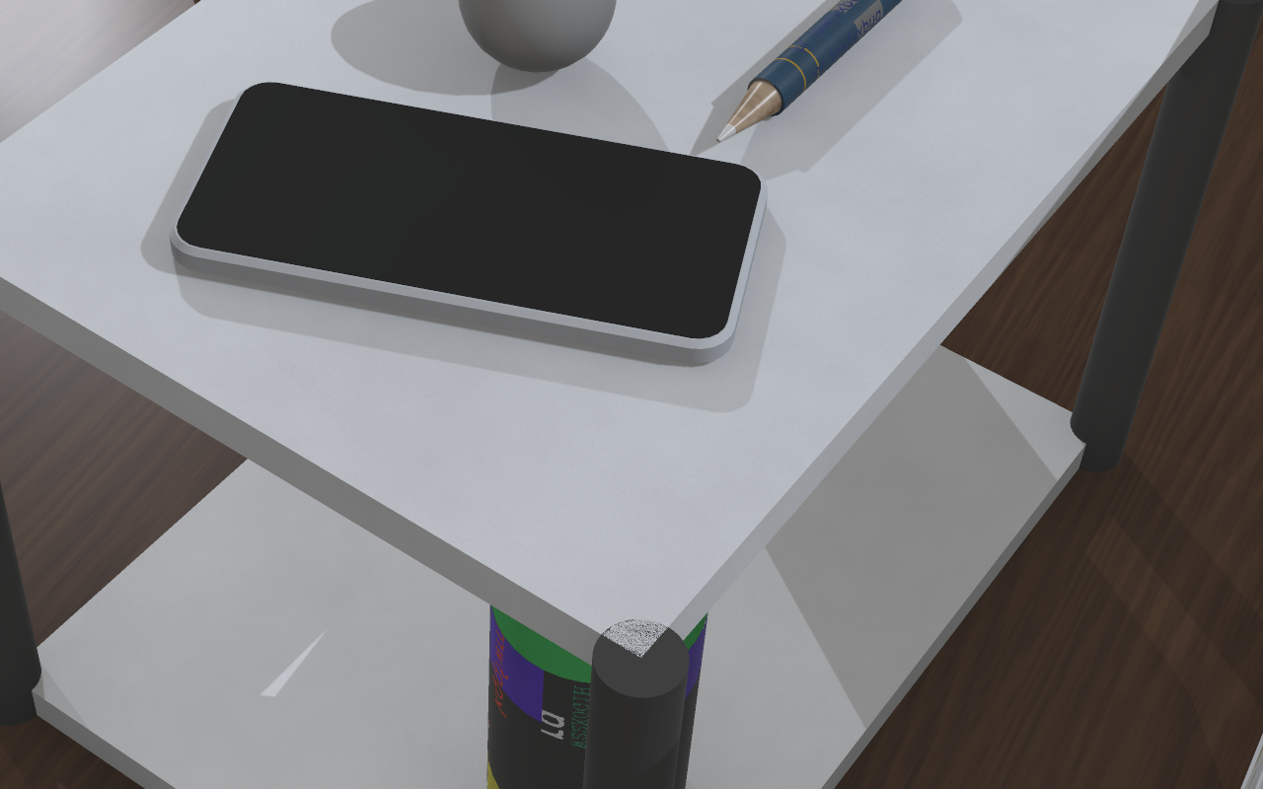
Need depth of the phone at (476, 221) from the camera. 583mm
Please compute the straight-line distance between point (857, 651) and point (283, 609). 186mm
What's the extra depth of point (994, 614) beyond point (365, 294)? 213mm
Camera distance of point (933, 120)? 633mm
